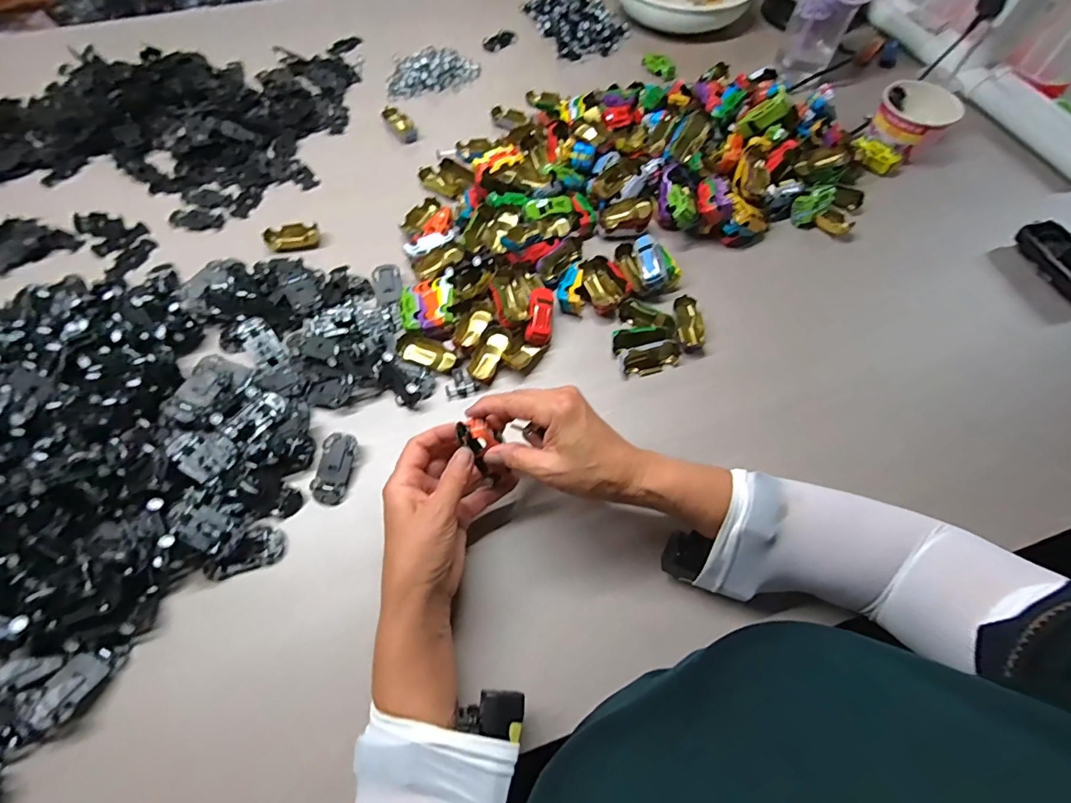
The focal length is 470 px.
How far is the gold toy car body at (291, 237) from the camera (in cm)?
57.7
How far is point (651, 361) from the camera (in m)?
0.484
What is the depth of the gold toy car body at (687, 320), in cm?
52.8
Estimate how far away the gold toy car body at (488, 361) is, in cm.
50.4
